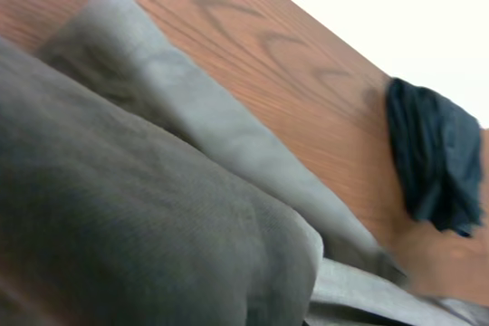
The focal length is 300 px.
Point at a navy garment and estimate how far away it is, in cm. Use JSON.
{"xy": [435, 131], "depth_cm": 49.3}
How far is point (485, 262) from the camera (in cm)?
72.1
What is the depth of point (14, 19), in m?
0.203
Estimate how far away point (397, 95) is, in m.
0.535
